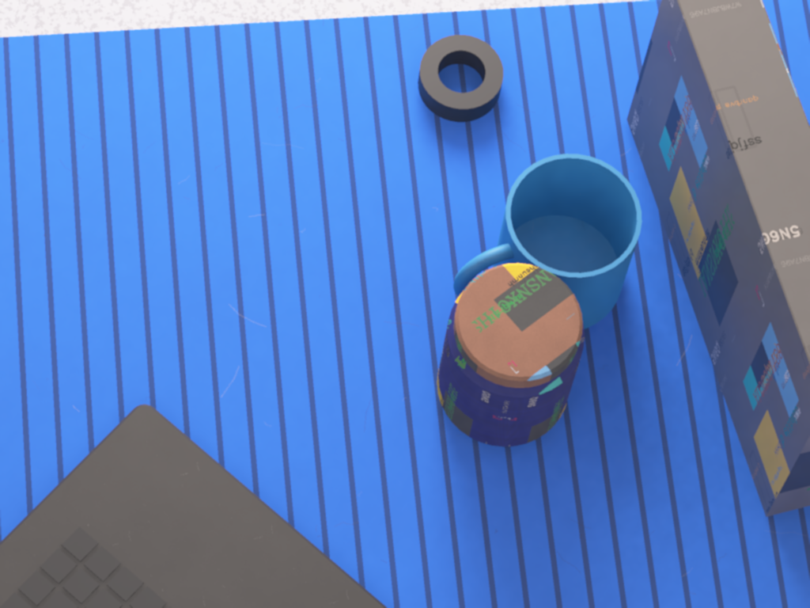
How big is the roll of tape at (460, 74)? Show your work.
Real size: about 5.9 cm
Edge pixels: (452, 120), (468, 35)
Size in the image = sqrt((468 - 452)^2 + (120 - 35)^2) = 86 px
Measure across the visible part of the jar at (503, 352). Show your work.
Real size: about 8.2 cm
Edge pixels: (445, 336), (575, 373)
Size in the image = sqrt((575 - 445)^2 + (373 - 336)^2) = 135 px
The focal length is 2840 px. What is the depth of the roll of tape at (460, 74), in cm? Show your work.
Depth = focal length * real size / size in the image = 2840 * 5.9 / 86 = 194.8 cm
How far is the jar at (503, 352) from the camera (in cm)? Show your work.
Depth = focal length * real size / size in the image = 2840 * 8.2 / 135 = 172.5 cm
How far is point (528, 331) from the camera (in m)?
1.718
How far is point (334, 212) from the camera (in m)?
1.863
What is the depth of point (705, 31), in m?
1.717
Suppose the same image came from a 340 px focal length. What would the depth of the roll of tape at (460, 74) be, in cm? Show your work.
Depth = focal length * real size / size in the image = 340 * 5.9 / 86 = 23.3 cm
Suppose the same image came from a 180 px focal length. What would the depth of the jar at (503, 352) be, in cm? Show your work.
Depth = focal length * real size / size in the image = 180 * 8.2 / 135 = 10.9 cm
